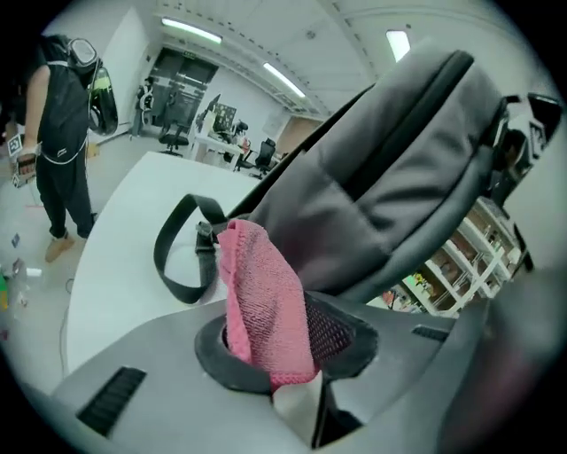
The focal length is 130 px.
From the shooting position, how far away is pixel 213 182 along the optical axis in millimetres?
422

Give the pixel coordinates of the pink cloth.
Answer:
[267,302]

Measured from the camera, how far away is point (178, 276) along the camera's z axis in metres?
0.14

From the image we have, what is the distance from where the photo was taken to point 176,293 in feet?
0.41

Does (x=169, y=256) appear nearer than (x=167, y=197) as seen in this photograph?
Yes

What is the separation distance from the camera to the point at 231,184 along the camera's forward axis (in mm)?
483

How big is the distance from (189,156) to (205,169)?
7.851 feet

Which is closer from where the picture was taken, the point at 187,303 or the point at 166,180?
the point at 187,303

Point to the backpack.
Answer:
[399,178]

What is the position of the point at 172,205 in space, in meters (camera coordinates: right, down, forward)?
(-0.238, -0.046, 0.232)

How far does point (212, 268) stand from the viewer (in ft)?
0.59

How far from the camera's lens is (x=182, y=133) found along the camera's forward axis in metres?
2.94

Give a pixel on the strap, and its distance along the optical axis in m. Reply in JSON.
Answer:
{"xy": [178, 258], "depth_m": 0.158}

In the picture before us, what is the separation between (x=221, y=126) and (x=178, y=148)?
1.78m

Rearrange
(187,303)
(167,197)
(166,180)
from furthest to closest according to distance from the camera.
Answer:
1. (166,180)
2. (167,197)
3. (187,303)

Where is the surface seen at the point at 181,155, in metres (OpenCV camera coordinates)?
(-2.199, -1.514, 2.217)

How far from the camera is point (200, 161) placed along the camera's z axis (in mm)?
2111

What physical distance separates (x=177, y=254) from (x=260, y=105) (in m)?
5.52

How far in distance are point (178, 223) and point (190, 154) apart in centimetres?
278.8

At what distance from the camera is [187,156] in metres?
2.03
